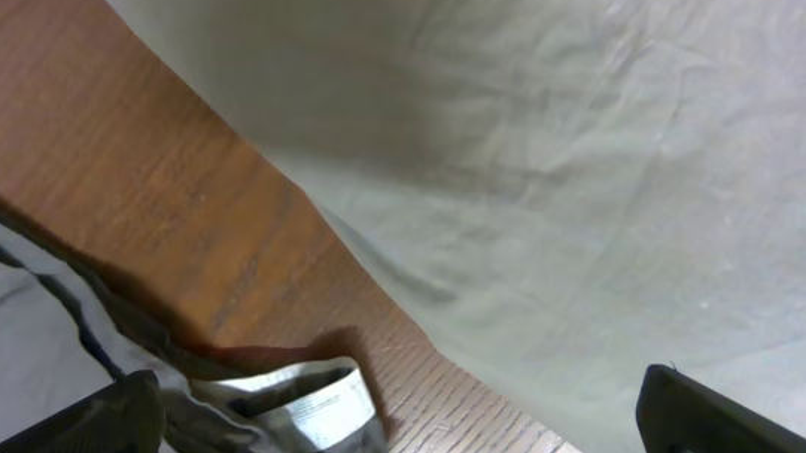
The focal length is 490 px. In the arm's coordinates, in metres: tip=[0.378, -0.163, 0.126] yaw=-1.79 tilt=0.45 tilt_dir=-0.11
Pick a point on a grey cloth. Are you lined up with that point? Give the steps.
Grey cloth: at (29, 346)
Going straight down, the gripper lands at: (411, 321)
Gap right in the picture ≈ -0.191 m
Gap up in the picture ≈ -0.020 m
Picture right, in the arm's axes = (cos(yaw), sin(yaw)) = (cos(-1.79), sin(-1.79)) = (-0.217, -0.976)
Picture up, in the arm's axes = (-sin(yaw), cos(yaw)) = (0.976, -0.217)
Move = gap right × picture right + gap up × picture up = -0.191 × (-0.217, -0.976) + (-0.020) × (0.976, -0.217) = (0.022, 0.191) m
Target = tip + move = (0.378, -0.163) + (0.022, 0.191) = (0.400, 0.028) m
Length of the move = √(0.022² + 0.191²) = 0.192 m
Lined up (within 0.02 m)? 0.192 ≥ 0.02, so no
